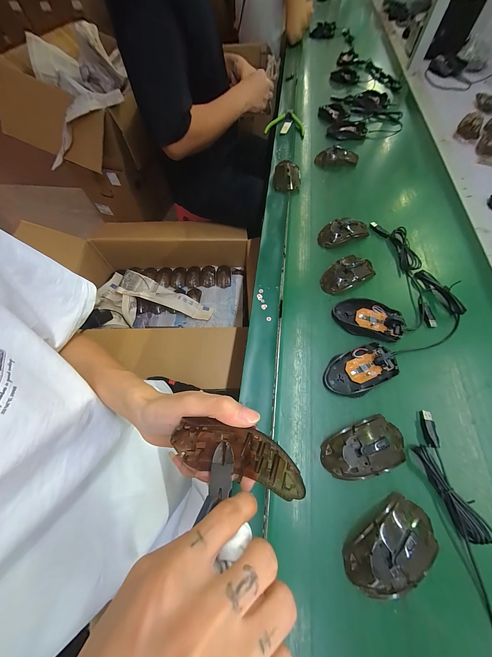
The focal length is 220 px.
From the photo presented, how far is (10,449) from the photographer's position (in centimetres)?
17.5

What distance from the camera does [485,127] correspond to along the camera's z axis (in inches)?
24.63

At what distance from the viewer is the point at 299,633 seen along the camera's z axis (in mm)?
228

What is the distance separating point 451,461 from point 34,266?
0.568 m

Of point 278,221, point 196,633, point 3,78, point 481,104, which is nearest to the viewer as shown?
point 196,633

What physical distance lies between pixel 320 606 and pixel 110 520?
10.16 inches

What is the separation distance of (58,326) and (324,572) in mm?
432

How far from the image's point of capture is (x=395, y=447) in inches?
11.37

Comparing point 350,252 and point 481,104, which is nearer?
point 350,252

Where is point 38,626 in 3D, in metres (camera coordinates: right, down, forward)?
(-0.166, 0.239, 0.178)

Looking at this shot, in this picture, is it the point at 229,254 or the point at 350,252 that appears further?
the point at 229,254

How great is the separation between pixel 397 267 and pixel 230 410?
0.448 meters

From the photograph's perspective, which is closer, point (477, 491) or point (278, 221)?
point (477, 491)

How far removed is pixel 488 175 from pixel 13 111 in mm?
1735

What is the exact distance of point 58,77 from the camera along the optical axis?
3.029 ft

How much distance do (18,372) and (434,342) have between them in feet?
1.762

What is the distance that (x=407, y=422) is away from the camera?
317 millimetres

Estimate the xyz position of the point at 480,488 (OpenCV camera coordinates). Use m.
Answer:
(0.296, 0.201, 0.279)

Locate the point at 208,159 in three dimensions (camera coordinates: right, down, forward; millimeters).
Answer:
(-165, -737, 972)

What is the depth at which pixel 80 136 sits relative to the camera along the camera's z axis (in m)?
0.978

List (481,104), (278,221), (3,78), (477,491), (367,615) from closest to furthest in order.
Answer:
(367,615)
(477,491)
(278,221)
(481,104)
(3,78)

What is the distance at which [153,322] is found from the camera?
851 mm

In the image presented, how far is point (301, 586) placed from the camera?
24.5 cm
